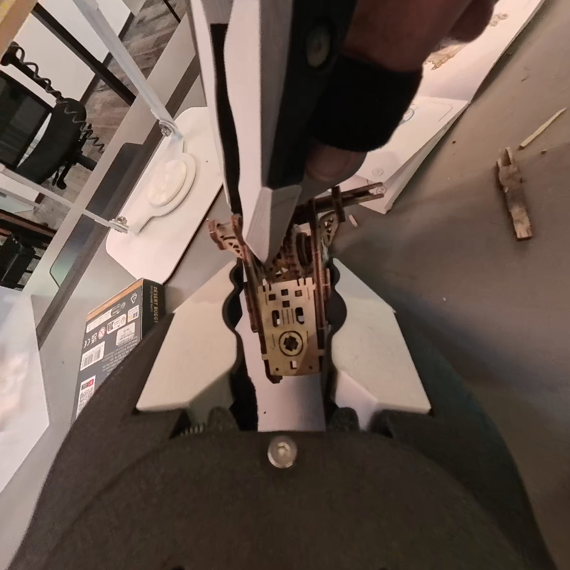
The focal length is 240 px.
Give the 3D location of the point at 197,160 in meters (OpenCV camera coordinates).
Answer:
(-0.103, -0.146, 0.281)

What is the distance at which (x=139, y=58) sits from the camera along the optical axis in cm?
276.8

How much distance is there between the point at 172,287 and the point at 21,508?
0.919 ft

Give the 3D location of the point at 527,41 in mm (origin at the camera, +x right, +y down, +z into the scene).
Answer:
(151, -152, 149)

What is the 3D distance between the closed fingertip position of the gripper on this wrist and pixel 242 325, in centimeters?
6.8

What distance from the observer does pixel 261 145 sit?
6.8cm

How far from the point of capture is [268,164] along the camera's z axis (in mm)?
70

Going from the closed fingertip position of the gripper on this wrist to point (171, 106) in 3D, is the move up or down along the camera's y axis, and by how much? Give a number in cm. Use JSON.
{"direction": "up", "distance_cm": 25.8}

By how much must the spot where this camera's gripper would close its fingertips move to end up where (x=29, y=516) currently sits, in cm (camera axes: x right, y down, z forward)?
(-25.6, 24.7, 8.8)

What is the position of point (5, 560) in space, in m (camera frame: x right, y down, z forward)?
(-0.276, 0.272, 0.236)

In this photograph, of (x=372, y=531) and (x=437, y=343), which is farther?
(x=437, y=343)

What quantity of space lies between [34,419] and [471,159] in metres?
0.483

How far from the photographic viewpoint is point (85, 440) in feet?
0.179

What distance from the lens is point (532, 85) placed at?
0.140m

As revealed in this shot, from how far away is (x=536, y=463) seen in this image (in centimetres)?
9.8

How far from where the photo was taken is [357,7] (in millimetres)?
56

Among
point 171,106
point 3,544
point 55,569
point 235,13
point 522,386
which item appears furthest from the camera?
point 171,106

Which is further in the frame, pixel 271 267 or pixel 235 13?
pixel 271 267

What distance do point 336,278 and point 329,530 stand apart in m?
0.089

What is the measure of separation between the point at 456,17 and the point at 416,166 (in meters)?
0.101

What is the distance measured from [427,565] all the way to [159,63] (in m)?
0.665

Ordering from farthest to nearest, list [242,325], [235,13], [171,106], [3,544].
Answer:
[171,106]
[3,544]
[242,325]
[235,13]

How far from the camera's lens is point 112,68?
3149 millimetres

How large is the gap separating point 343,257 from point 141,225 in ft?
0.823

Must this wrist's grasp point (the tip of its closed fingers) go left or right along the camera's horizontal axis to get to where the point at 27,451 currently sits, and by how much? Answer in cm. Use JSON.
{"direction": "left", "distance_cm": 29.0}

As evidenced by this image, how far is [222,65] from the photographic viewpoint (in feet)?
0.282
